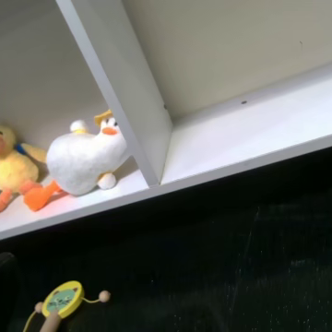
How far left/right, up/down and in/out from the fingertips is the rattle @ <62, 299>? It's 11.9 centimetres to the left, 21.7 centimetres down and 15.8 centimetres forward.
